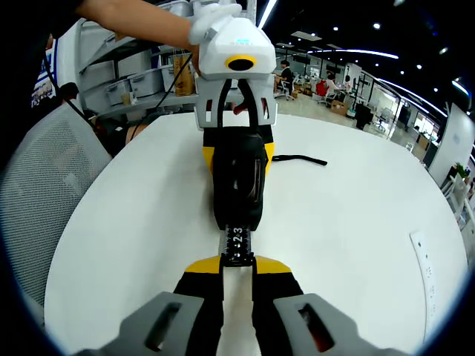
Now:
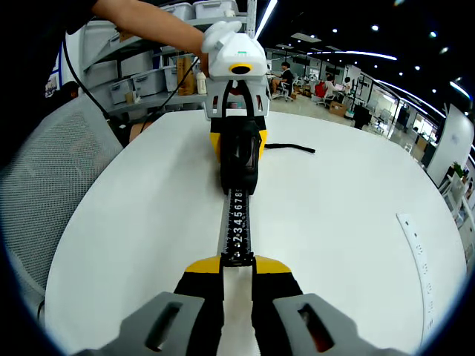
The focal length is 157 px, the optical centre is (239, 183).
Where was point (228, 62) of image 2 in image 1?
[223, 54]
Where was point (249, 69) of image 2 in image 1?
[251, 63]
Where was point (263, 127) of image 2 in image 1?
[270, 140]
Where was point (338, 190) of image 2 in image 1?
[352, 210]
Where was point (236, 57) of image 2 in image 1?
[234, 47]
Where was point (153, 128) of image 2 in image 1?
[145, 134]
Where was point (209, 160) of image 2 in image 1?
[205, 175]
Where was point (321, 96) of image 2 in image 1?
[322, 95]
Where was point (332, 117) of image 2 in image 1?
[334, 116]
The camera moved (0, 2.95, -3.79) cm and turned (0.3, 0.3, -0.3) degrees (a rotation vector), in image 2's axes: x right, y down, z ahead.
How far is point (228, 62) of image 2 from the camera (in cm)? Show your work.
In image 1: (223, 54)
Lens distortion: too large to triangulate
Depth by eye ≈ 12.9 cm
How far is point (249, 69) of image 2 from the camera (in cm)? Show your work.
In image 1: (251, 63)
Lens distortion: too large to triangulate
Depth by eye ≈ 13.9 cm
